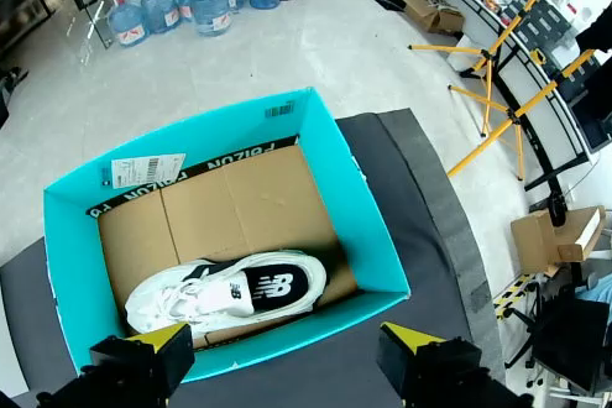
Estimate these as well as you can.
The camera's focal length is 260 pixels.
the white tag at (160, 168) camera range: 14 in
the insole range from camera: 14 in
the teal shoebox camera depth: 13 in
direct distance the insole at (277, 286)–the tongue at (228, 296): 3 in
